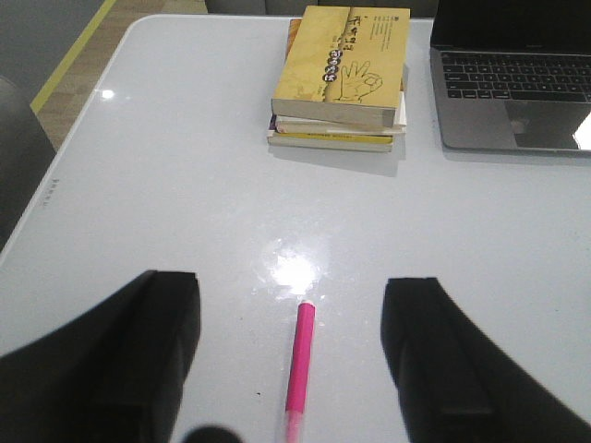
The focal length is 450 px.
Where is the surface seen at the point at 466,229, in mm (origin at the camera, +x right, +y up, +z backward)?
(180, -30, -480)

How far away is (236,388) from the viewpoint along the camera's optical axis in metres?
0.387

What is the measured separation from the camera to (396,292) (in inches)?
4.18

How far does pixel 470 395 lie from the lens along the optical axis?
0.075 metres

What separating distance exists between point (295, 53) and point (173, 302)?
1.729ft

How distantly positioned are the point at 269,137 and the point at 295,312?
22.8 centimetres

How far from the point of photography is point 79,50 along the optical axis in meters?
2.089

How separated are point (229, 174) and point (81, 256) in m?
0.180

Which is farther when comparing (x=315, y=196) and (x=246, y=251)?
(x=315, y=196)

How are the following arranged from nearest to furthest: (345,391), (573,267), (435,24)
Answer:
1. (345,391)
2. (573,267)
3. (435,24)

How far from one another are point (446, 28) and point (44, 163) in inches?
25.08

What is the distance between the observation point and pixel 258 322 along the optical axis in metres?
0.423

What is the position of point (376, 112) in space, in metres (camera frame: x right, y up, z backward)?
(0.090, 0.101, -0.512)

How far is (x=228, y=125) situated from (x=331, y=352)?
324 millimetres

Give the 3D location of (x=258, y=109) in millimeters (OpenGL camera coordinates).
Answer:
(-51, 124, -611)

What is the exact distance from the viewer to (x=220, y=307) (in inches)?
17.06

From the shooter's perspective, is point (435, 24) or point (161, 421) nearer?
point (161, 421)

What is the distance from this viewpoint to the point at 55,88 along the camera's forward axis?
1.909 meters

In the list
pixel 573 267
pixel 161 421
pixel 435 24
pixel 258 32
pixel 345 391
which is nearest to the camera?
pixel 161 421

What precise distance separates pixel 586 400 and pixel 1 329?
1.693 ft

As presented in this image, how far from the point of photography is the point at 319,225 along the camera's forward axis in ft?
1.604

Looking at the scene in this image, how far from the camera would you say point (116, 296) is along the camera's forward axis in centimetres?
9.6

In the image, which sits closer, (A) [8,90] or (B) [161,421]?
(B) [161,421]
